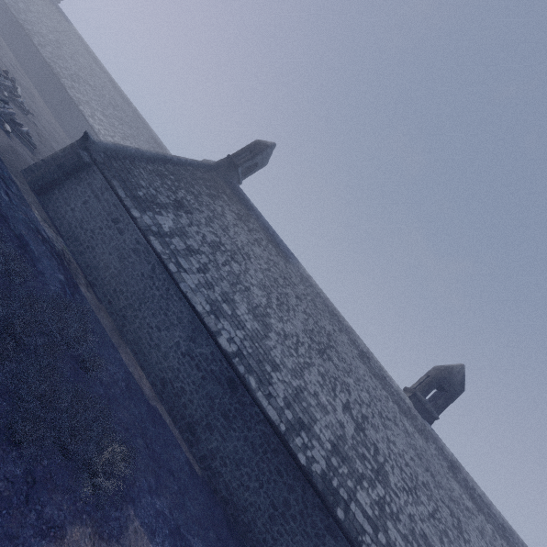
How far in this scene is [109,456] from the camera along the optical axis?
581 centimetres

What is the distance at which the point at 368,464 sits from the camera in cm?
1193

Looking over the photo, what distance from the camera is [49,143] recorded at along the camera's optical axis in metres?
21.6

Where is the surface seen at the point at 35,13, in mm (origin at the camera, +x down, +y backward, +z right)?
(-36436, -40470, -33381)

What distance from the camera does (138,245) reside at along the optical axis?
12.2m

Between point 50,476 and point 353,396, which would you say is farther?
point 353,396

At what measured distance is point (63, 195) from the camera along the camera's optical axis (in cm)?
1274

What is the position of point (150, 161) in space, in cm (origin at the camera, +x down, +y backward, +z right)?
(-595, -1554, -660)

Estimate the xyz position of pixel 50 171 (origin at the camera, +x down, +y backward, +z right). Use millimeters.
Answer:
(-4449, -12623, -9714)

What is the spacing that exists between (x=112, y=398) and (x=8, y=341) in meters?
3.35

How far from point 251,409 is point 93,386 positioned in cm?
531

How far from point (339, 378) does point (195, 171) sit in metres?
14.3

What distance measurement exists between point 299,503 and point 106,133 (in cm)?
3912

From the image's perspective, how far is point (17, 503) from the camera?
4.19 metres

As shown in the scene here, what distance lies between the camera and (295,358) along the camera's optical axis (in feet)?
42.9

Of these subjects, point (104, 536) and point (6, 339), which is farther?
point (6, 339)

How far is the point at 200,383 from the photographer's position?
35.5 feet

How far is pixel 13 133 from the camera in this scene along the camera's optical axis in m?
15.2

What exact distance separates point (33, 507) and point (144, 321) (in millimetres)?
7341

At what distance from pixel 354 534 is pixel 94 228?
14850 millimetres

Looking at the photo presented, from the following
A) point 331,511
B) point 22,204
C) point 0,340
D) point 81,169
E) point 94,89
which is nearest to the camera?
point 0,340

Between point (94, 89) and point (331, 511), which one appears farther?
point (94, 89)

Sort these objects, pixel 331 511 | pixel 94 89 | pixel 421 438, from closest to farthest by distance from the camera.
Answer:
pixel 331 511 → pixel 421 438 → pixel 94 89
